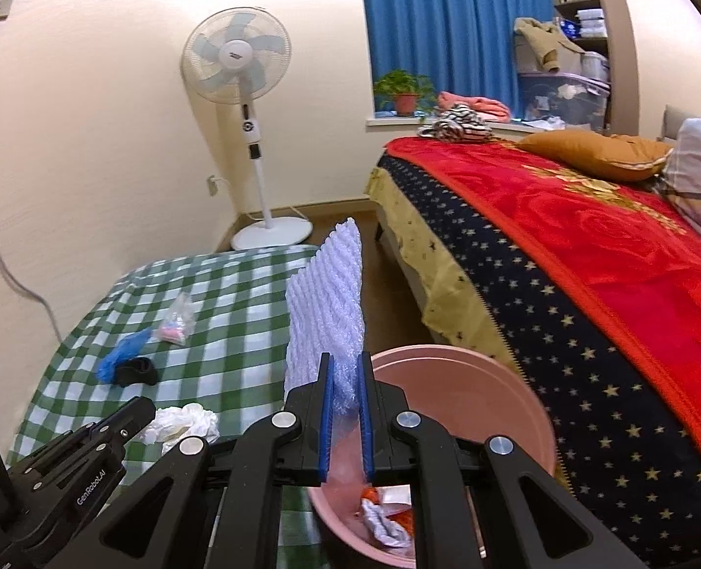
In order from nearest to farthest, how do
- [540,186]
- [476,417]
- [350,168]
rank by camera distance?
[476,417] → [540,186] → [350,168]

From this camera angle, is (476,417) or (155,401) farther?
(476,417)

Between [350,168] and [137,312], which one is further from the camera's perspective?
[350,168]

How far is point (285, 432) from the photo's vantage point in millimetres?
71

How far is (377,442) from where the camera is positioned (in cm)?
7.3

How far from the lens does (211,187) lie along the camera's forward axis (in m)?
1.185

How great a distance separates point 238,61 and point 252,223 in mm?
854

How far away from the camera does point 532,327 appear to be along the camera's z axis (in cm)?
26.7

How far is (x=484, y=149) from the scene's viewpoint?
2.282 feet

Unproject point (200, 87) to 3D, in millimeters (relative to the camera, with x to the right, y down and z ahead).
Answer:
(-596, -795, 905)

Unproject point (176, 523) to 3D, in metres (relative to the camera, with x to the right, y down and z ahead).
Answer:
(-0.035, 0.049, 0.039)

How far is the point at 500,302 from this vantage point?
0.327m

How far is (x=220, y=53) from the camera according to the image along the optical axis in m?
0.790

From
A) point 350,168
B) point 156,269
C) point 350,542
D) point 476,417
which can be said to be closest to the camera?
point 350,542

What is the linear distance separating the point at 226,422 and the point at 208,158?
1.245 m

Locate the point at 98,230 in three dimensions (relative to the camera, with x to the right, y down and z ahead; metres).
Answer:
(-0.557, -0.123, 0.484)

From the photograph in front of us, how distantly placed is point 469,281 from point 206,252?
103.4cm

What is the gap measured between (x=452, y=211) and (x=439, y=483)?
0.453 metres

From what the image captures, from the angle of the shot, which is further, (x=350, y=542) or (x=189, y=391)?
(x=189, y=391)

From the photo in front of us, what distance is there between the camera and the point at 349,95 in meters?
1.266

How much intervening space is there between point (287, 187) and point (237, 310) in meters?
1.211

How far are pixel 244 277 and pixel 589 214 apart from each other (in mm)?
546

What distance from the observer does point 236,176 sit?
1.421 metres
